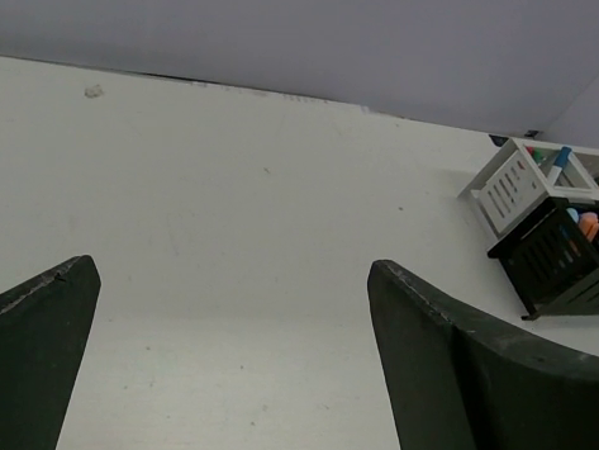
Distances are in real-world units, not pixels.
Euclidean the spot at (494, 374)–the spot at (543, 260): 0.663 m
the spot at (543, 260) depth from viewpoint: 0.675 m
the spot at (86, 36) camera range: 0.688 m
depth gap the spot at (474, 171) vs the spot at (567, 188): 0.193 m
